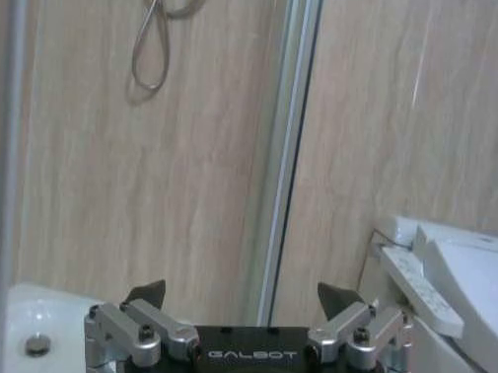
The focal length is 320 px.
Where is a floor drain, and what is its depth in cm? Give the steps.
Location: (38, 343)
Opposite edges: (25, 345), (50, 345)
Apparent span = 50 - 25 = 25 px
Physical span ~ 6.7 cm
Depth = focal length * physical span / apparent span = 320 * 6.7 / 25 = 85.8 cm
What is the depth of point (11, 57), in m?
0.343
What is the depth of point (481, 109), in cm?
109.9
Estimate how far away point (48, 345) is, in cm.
92.0
